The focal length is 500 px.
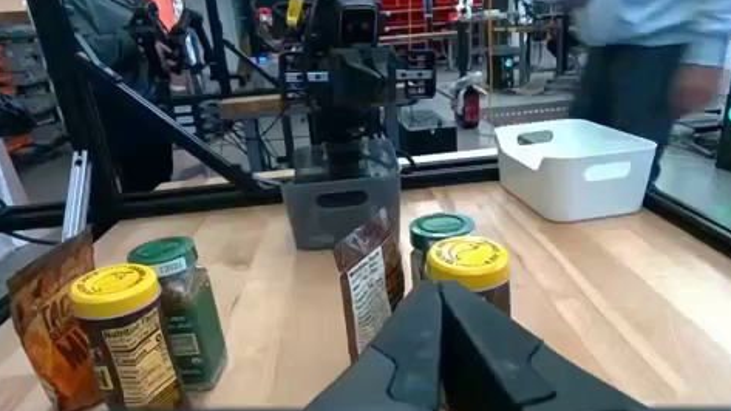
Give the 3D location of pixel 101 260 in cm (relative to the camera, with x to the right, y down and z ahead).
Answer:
(-32.0, 6.7, 61.6)

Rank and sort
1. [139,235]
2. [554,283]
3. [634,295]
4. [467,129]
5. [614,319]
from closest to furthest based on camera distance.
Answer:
[614,319], [634,295], [554,283], [139,235], [467,129]

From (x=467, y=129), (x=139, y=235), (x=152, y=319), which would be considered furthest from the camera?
(x=467, y=129)

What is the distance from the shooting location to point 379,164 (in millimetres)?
591

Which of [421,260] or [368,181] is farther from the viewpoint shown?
[368,181]

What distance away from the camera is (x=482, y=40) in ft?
16.985

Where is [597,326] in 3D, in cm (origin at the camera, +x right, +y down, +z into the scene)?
(18.3, 9.6, 38.7)

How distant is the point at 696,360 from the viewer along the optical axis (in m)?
0.339

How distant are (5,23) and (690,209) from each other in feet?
13.008

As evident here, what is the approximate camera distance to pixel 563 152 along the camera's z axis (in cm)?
74.1

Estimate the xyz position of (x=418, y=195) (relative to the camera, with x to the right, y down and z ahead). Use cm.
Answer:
(7.7, -1.4, 73.5)

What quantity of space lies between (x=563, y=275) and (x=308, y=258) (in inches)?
10.56

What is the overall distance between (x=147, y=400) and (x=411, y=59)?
0.456m

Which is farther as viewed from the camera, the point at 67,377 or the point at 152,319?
the point at 67,377

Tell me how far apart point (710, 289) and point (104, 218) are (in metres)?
0.752

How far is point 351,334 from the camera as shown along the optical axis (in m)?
0.295

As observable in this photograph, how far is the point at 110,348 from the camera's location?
0.943ft

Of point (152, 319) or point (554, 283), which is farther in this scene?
point (554, 283)

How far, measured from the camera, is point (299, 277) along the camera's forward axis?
0.519 metres

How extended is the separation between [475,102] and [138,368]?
5.179 metres

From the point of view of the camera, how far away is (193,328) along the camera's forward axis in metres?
0.346

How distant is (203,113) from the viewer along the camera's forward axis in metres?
2.137

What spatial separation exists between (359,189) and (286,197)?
8.0cm
